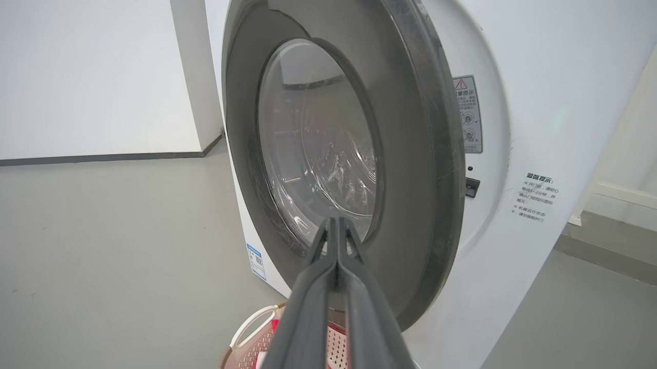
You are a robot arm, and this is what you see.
[request] Find the depth of the machine seen at (x=564, y=77).
[reply] 20.3 centimeters.
[request] how far between point (x=547, y=95) and the machine seen at (x=564, y=77)
[reply] 1.8 centimeters.
[request] Estimate depth: point (x=488, y=314).
[reply] 33.2 centimeters.
[request] How far is point (x=225, y=309) from where the picture was taken?
[reply] 72.4 centimeters.
